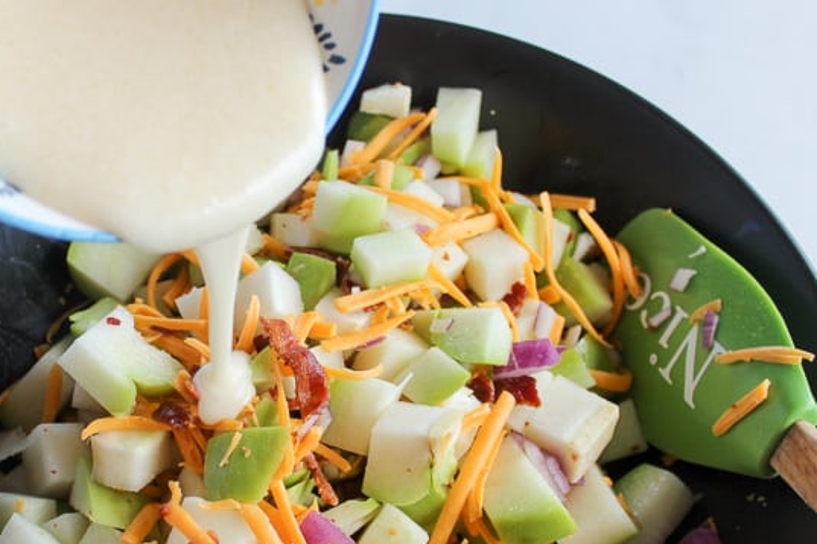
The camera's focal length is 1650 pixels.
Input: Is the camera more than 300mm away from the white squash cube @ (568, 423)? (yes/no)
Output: Yes
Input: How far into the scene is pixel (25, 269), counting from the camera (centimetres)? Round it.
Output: Around 47cm
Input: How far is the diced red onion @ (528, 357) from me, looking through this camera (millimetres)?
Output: Around 441mm
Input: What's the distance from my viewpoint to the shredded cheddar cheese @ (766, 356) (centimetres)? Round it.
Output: Around 43cm
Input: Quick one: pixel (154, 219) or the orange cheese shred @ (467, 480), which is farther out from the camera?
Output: The orange cheese shred @ (467, 480)
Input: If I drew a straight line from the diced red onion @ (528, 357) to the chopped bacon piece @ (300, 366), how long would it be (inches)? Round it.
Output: Around 3in
